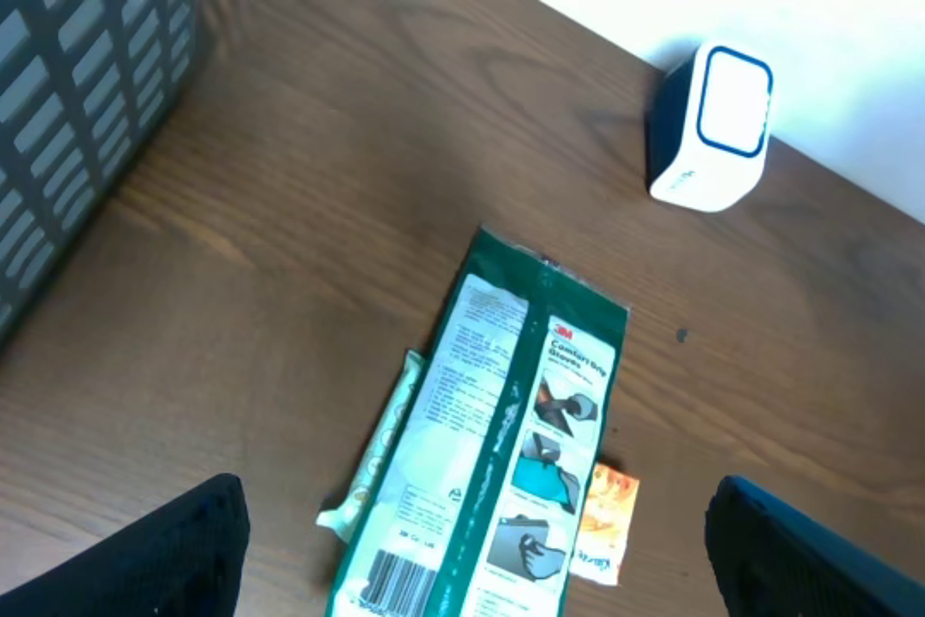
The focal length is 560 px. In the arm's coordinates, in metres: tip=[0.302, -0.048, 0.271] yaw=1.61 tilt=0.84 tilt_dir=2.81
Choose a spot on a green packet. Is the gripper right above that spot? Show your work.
Green packet: pixel (459, 549)
Where the gripper would land: (301, 489)
Gap right in the image ≈ 0.087 m
Gap up in the image ≈ -0.031 m
Image right, in the arm's axes = (cos(yaw), sin(yaw)) = (cos(1.61), sin(1.61)) = (-0.039, 0.999)
Image up, in the arm's axes = (-sin(yaw), cos(yaw)) = (-0.999, -0.039)
Move = gap right · image right + gap up · image up = 0.087 · (-0.039, 0.999) + (-0.031) · (-0.999, -0.039) = (0.028, 0.088) m
New position = tip + move = (0.302, -0.048) + (0.028, 0.088) = (0.330, 0.040) m
Distance to move = √(0.028² + 0.088²) = 0.092 m
Lined up (within 0.02 m)? 0.092 ≥ 0.02, so no
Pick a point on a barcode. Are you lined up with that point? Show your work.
Barcode: pixel (398, 580)
Where the gripper would land: (301, 489)
Gap right in the image ≈ 0.051 m
Gap up in the image ≈ -0.047 m
Image right, in the arm's axes = (cos(yaw), sin(yaw)) = (cos(1.61), sin(1.61)) = (-0.039, 0.999)
Image up, in the arm's axes = (-sin(yaw), cos(yaw)) = (-0.999, -0.039)
Move = gap right · image right + gap up · image up = 0.051 · (-0.039, 0.999) + (-0.047) · (-0.999, -0.039) = (0.045, 0.053) m
New position = tip + move = (0.302, -0.048) + (0.045, 0.053) = (0.347, 0.005) m
Distance to move = √(0.045² + 0.053²) = 0.070 m
Lined up (within 0.02 m)? 0.070 ≥ 0.02, so no
